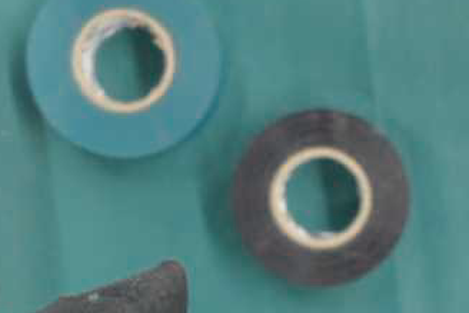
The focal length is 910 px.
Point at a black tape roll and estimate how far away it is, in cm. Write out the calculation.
Location: (303, 256)
Edges: (233, 197), (408, 197)
Span in the image = 408 − 233 = 175 px
Physical span ≈ 6.6 cm
Depth = focal length × physical span / span in the image = 910 × 6.6 / 175 = 34.3 cm
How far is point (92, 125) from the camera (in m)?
0.344
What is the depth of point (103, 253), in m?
0.363
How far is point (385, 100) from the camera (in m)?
0.361
